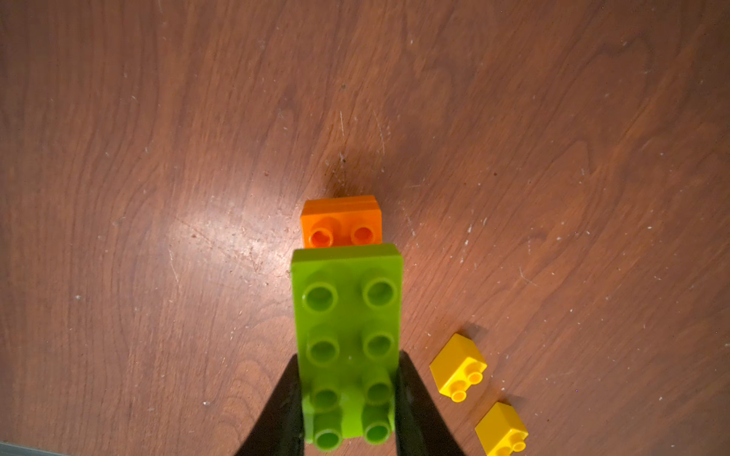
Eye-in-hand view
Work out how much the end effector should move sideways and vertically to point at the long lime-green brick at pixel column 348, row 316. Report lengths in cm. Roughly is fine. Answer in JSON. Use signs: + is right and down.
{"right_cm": 0, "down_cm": -3}
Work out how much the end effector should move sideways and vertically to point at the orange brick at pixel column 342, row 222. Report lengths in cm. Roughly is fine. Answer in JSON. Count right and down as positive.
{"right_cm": -1, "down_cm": -4}
